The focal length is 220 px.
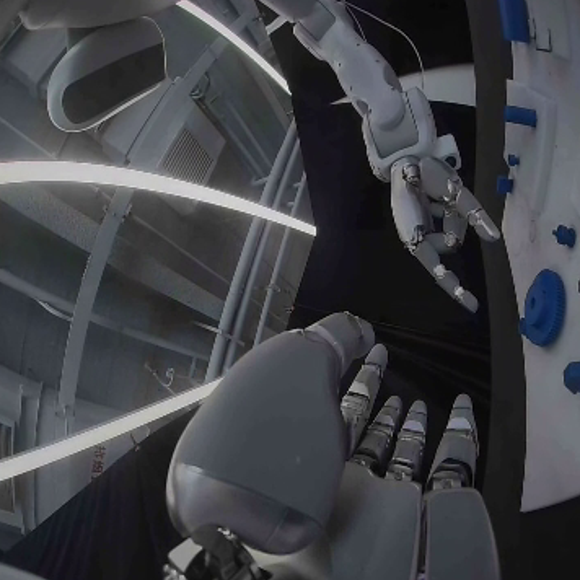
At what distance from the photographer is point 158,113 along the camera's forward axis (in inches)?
76.85

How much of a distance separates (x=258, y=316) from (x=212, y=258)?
0.759 meters

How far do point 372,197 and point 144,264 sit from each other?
1964 mm

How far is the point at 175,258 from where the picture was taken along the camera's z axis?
2175mm

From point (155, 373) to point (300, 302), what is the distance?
183.5cm

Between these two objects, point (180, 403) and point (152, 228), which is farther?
point (152, 228)

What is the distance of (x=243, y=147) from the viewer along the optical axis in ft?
9.311

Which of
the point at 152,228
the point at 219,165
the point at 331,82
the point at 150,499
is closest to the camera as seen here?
the point at 150,499

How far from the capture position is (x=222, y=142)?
8.646 ft

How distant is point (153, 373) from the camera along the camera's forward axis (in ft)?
7.123

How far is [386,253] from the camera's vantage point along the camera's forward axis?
54.77 inches

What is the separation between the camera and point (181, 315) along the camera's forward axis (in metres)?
2.300

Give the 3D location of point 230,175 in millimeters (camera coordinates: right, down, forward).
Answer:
(-791, -1233, 2810)

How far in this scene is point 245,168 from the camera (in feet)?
9.843

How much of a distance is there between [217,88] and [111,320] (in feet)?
8.103

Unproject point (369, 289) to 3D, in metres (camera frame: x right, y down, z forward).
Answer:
(0.490, -0.012, 1.334)

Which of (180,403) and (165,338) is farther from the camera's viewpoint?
(165,338)
